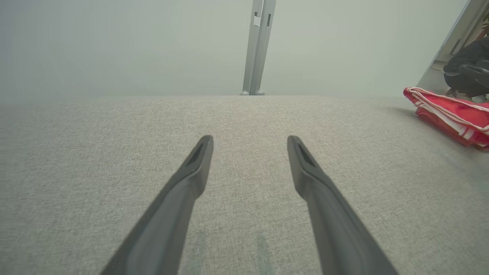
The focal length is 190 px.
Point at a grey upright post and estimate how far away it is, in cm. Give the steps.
Location: (258, 46)
Edge pixels: (247, 46), (267, 48)
Apparent span = sqrt((267 - 247)^2 + (48 - 46)^2) = 20 px
Physical span: about 7.3 cm
Depth = focal length * physical span / apparent span = 190 * 7.3 / 20 = 69.3 cm
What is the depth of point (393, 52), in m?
0.818
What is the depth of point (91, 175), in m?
0.175
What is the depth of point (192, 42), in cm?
56.2
